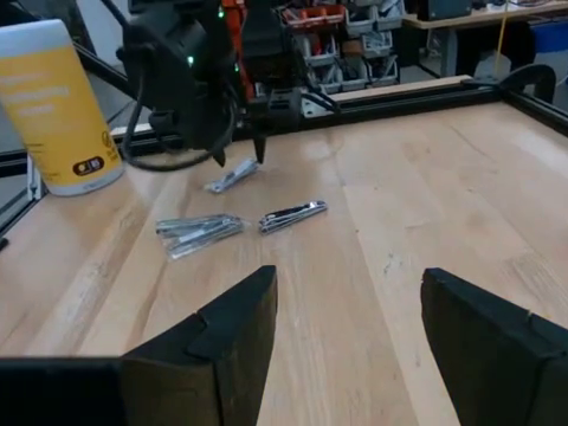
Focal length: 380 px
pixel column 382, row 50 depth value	203.7 cm
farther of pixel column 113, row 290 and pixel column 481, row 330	pixel column 113, row 290
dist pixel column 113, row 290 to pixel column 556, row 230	40.5 cm
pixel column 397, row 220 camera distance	37.8 cm
